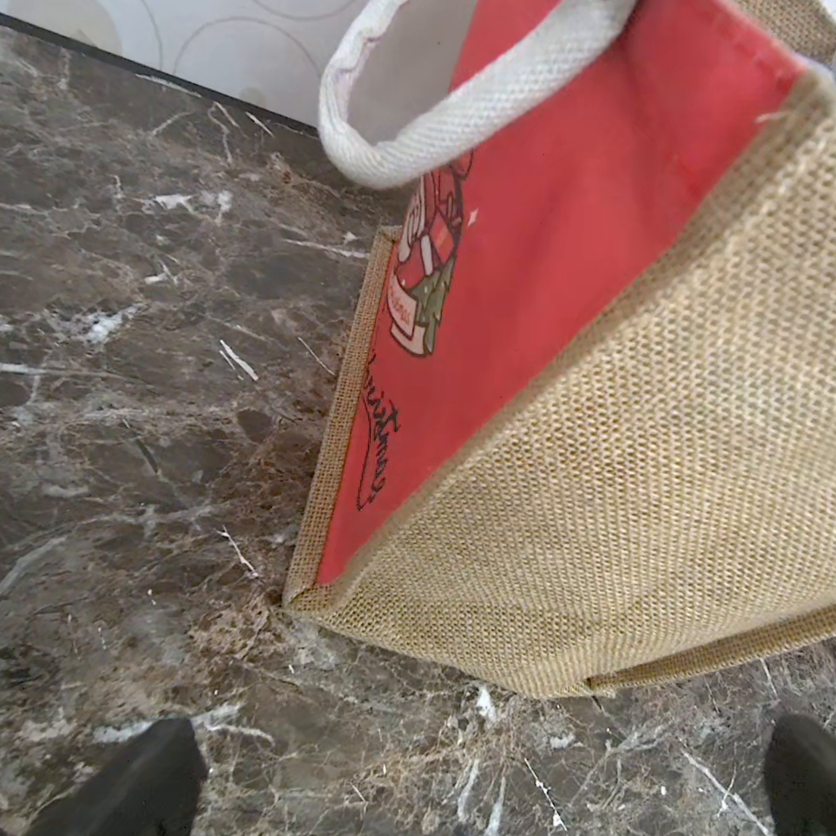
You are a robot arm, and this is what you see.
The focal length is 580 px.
Is the bag at x=709, y=427 closer to the image's left edge than to its right edge?
Answer: no
Suppose the lens faces south horizontally: is the bag at x=709, y=427 more to the west or east of the image centre?
Answer: west
